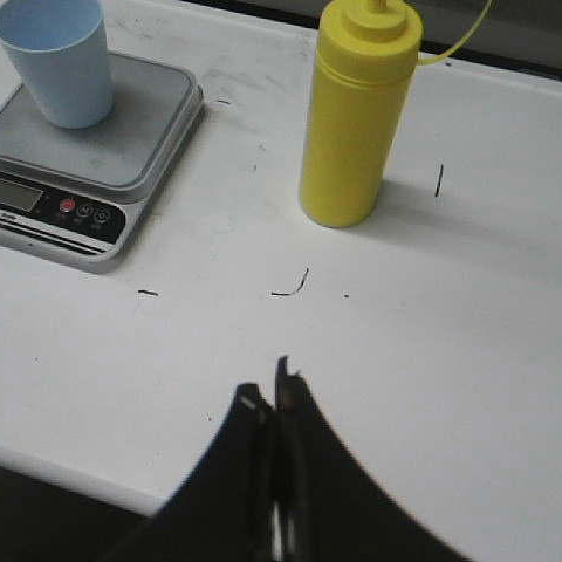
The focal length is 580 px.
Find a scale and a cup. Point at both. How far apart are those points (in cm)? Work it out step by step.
Scale: pixel (80, 153), depth ≈ 45.0 cm
Cup: pixel (56, 60), depth ≈ 39.3 cm
Offset in the image plane ≈ 5.2 cm
Depth offset = 45.0 - 39.3 = 5.7 cm
Total distance = sqrt(offset in the image plane^2 + depth offset^2) = sqrt(5.2^2 + 5.7^2) = 7.7 cm
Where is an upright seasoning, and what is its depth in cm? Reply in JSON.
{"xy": [356, 117], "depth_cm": 36.3}
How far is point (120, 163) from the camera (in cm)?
44.6
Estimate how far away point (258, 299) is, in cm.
42.7
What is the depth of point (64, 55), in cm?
39.2
